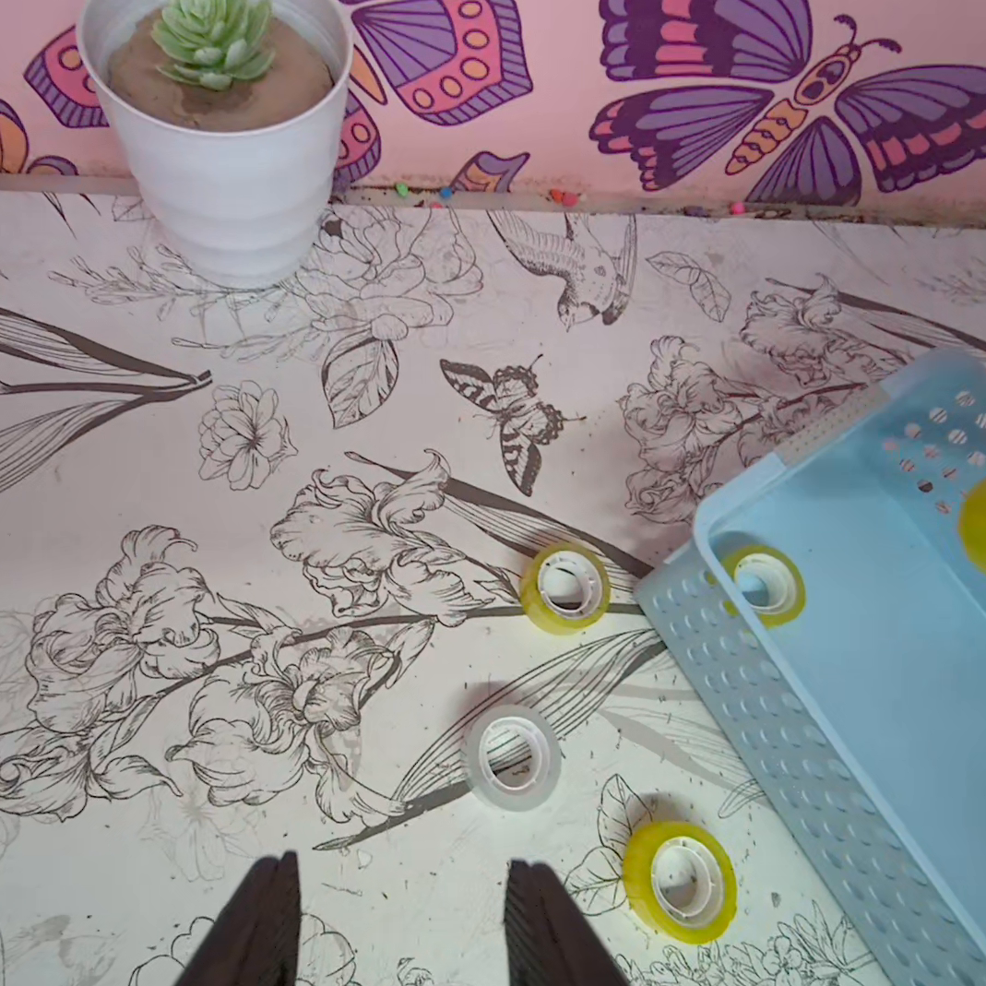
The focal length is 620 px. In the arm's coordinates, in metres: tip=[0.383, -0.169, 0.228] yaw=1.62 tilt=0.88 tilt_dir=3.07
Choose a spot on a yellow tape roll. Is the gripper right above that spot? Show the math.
Yellow tape roll: pixel (678, 873)
Where the gripper would land: (342, 845)
Error right in the image ≈ 0.168 m
Error up in the image ≈ -0.014 m
Image right, in the arm's axes = (cos(yaw), sin(yaw)) = (cos(1.62), sin(1.62)) = (-0.049, 0.999)
Image up, in the arm's axes = (-sin(yaw), cos(yaw)) = (-0.999, -0.049)
Move = error right × image right + error up × image up = 0.168 × (-0.049, 0.999) + (-0.014) × (-0.999, -0.049) = (0.006, 0.169) m
Target = tip + move = (0.383, -0.169) + (0.006, 0.169) = (0.389, 0.000) m
Distance to move = √(0.006² + 0.169²) = 0.169 m
Lined up (within 0.02 m)? 0.169 ≥ 0.02, so no
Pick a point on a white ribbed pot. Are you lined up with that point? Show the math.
White ribbed pot: pixel (235, 190)
Where the gripper would land: (342, 845)
Error right in the image ≈ -0.066 m
Error up in the image ≈ 0.276 m
Image right, in the arm's axes = (cos(yaw), sin(yaw)) = (cos(1.62), sin(1.62)) = (-0.049, 0.999)
Image up, in the arm's axes = (-sin(yaw), cos(yaw)) = (-0.999, -0.049)
Move = error right × image right + error up × image up = -0.066 × (-0.049, 0.999) + 0.276 × (-0.999, -0.049) = (-0.272, -0.079) m
Target = tip + move = (0.383, -0.169) + (-0.272, -0.079) = (0.111, -0.248) m
Distance to move = √((-0.272)² + (-0.079)²) = 0.283 m
Lined up (within 0.02 m)? 0.283 ≥ 0.02, so no
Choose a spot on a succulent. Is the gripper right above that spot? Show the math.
Succulent: pixel (223, 55)
Where the gripper would land: (342, 845)
Error right in the image ≈ -0.072 m
Error up in the image ≈ 0.323 m
Image right, in the arm's axes = (cos(yaw), sin(yaw)) = (cos(1.62), sin(1.62)) = (-0.049, 0.999)
Image up, in the arm's axes = (-sin(yaw), cos(yaw)) = (-0.999, -0.049)
Move = error right × image right + error up × image up = -0.072 × (-0.049, 0.999) + 0.323 × (-0.999, -0.049) = (-0.319, -0.088) m
Target = tip + move = (0.383, -0.169) + (-0.319, -0.088) = (0.064, -0.257) m
Distance to move = √((-0.319)² + (-0.088)²) = 0.331 m
Lined up (within 0.02 m)? 0.331 ≥ 0.02, so no
